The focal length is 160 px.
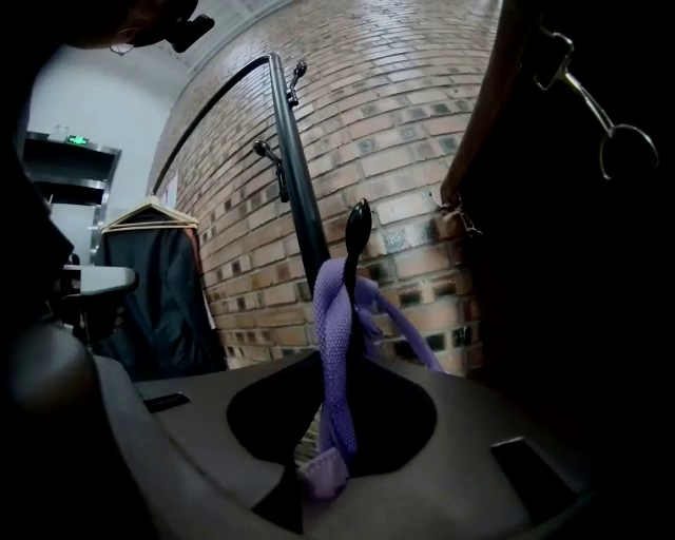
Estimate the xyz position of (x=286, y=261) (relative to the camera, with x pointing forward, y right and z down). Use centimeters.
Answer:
(42.4, -14.1, -2.7)

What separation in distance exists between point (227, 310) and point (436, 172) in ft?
2.537

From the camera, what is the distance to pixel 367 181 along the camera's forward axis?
342mm

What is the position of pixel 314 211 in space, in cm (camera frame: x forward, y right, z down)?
(13.5, -2.0, -5.2)

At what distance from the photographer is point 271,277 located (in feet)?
1.452

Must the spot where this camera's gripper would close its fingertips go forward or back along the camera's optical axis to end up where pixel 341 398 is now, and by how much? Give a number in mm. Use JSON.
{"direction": "back", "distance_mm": 24}

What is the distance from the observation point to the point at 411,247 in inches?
12.60

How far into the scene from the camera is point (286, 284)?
0.426 meters

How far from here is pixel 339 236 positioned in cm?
37.1

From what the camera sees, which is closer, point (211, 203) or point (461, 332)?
point (461, 332)

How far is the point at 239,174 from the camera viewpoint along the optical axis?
1.578 feet

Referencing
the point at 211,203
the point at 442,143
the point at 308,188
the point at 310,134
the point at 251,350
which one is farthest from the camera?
the point at 211,203

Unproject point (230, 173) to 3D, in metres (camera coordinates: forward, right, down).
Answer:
(0.499, -0.420, -0.382)

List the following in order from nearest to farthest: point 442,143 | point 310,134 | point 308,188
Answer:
point 308,188 → point 442,143 → point 310,134

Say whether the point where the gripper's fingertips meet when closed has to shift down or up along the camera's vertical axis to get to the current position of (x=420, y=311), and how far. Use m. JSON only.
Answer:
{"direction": "down", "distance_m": 0.036}

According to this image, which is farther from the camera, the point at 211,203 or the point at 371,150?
the point at 211,203

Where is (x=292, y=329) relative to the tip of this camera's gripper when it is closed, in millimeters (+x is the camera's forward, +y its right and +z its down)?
(323, -121, 113)

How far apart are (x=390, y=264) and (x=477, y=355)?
1.005 feet

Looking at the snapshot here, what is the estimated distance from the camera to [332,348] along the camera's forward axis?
91 millimetres

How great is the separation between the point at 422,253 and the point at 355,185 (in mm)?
219

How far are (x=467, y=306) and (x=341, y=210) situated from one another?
360mm

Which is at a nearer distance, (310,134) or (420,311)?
(420,311)

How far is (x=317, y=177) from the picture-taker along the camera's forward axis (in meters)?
0.383

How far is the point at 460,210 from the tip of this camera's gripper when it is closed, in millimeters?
227

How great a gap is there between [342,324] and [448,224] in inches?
13.01

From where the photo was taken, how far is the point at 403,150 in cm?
30.8

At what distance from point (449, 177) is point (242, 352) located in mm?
753
